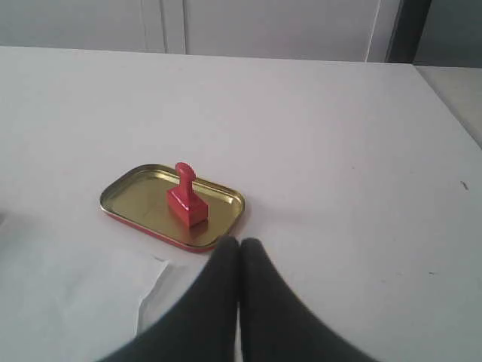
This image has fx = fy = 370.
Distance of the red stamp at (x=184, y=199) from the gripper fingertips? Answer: ~226 millimeters
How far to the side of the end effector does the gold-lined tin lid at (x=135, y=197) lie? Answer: 102 millimeters left
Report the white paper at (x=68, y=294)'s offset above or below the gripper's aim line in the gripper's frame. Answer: 121 millimeters down
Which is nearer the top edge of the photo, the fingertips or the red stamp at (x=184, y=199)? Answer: the red stamp at (x=184, y=199)
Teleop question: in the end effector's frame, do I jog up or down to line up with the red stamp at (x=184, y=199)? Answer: down
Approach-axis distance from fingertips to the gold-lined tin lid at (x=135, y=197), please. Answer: ~237 millimeters
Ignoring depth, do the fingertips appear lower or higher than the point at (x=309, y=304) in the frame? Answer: higher
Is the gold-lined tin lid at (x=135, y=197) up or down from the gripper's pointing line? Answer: down
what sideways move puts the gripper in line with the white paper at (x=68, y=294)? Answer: 129 millimeters left
